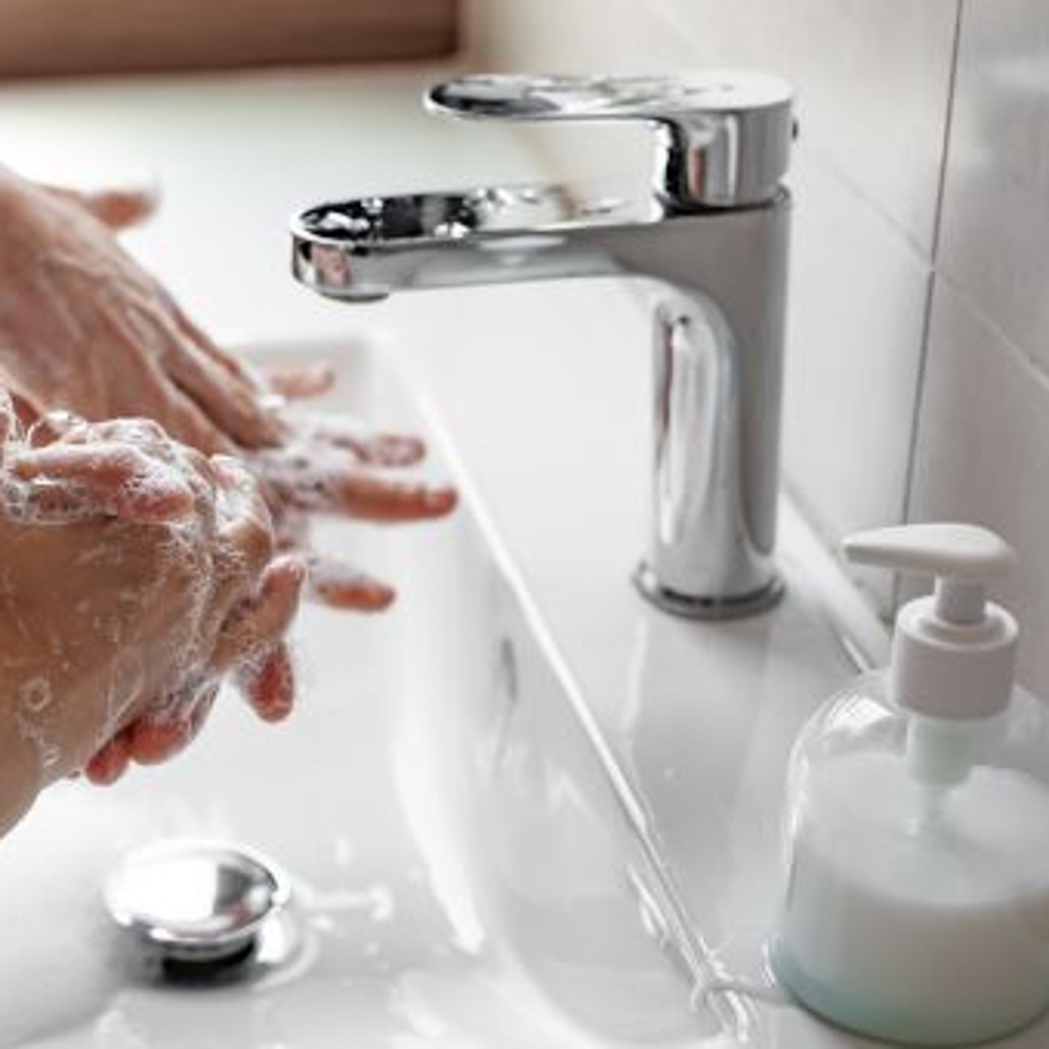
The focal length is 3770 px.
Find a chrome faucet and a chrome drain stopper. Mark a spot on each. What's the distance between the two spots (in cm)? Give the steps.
Chrome faucet: at (627, 239), depth ≈ 118.1 cm
Chrome drain stopper: at (195, 905), depth ≈ 123.7 cm
Gap in the image plane ≈ 25.3 cm
Depth gap = 123.7 - 118.1 = 5.6 cm
Total distance = sqrt(gap in the image plane^2 + depth gap^2) = sqrt(25.3^2 + 5.6^2) = 25.9 cm
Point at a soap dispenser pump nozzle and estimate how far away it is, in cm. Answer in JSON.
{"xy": [948, 621], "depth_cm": 101.4}
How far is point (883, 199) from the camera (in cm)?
121.5
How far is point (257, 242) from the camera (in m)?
1.576
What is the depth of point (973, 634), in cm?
101.1
